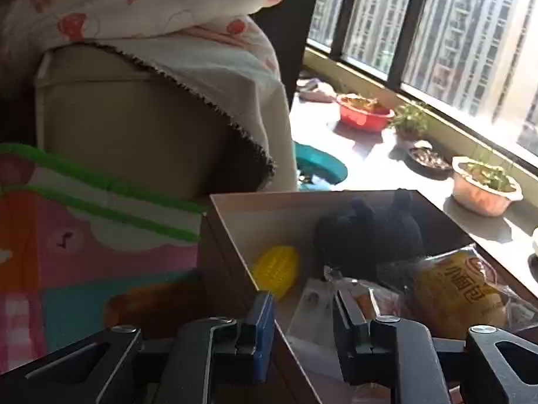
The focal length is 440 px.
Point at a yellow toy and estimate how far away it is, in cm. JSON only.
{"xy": [278, 270], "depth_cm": 31.3}
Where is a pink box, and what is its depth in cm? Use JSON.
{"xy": [242, 270], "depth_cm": 24.7}
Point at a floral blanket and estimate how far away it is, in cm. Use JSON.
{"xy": [136, 0], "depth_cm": 40.4}
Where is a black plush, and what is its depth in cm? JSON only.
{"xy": [368, 226], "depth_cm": 32.2}
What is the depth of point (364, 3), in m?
2.982
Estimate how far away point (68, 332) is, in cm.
24.7
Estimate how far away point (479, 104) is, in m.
2.364
